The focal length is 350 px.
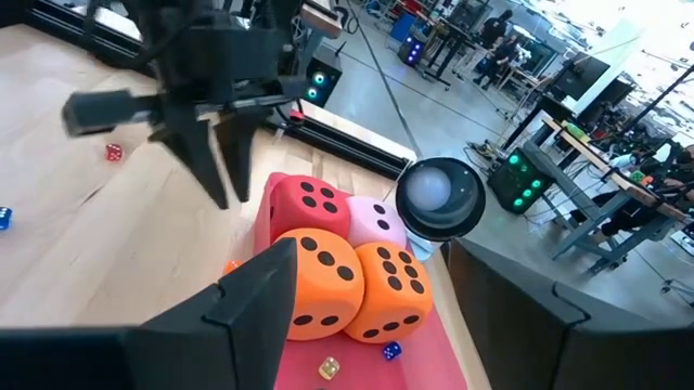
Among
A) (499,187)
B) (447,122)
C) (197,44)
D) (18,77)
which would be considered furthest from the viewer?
(447,122)

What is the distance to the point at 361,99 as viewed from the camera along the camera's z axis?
3617mm

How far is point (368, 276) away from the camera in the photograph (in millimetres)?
344

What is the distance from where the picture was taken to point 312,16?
1679mm

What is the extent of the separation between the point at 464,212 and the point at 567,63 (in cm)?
389.5

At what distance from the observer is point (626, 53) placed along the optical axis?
356.8 cm

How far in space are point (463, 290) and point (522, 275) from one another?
2.1 centimetres

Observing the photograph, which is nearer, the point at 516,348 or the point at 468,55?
the point at 516,348

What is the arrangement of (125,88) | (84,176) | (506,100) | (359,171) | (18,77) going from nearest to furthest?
(84,176), (18,77), (125,88), (359,171), (506,100)

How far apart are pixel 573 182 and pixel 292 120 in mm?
3160

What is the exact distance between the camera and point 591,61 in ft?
11.063

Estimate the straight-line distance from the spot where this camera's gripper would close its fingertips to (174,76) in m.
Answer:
0.197

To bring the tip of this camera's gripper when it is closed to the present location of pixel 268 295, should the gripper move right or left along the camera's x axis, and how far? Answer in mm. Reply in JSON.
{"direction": "left", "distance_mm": 27}

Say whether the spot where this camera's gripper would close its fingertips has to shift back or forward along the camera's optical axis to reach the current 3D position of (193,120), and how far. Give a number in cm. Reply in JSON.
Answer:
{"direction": "forward", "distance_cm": 13.5}

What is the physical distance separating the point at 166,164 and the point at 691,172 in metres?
3.709

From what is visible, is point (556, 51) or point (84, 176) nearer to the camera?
point (84, 176)

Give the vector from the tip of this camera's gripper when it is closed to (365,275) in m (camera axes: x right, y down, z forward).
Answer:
(0.010, 0.061, 0.237)

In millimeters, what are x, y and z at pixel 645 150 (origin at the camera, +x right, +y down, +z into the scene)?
(2560, -376, 2967)

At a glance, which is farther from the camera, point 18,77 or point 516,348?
point 18,77

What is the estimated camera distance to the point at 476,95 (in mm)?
5403

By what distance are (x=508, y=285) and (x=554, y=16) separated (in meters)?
5.929

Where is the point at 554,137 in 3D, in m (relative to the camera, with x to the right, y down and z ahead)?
(2.069, -0.564, 3.449)

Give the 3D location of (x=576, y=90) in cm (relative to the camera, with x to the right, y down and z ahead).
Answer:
(230.5, -103.4, 347.6)

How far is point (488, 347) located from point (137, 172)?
1.399ft

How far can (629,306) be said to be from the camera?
293.4 cm

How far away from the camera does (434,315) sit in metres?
0.458

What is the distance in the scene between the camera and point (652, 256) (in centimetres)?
436.6
